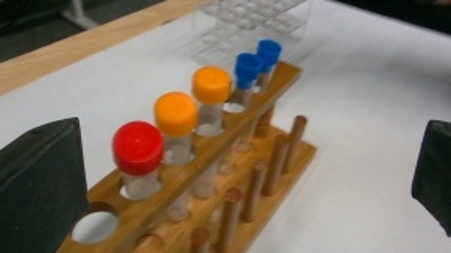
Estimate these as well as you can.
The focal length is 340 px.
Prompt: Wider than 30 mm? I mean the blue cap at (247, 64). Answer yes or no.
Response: no

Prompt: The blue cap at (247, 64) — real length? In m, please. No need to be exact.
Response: About 0.02 m, I think.

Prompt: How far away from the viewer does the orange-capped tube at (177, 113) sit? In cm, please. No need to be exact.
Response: Around 16 cm.

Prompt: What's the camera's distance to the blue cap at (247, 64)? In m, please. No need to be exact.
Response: The blue cap at (247, 64) sits about 0.21 m away.

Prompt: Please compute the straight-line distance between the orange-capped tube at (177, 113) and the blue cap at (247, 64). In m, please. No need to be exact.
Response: Approximately 0.07 m.

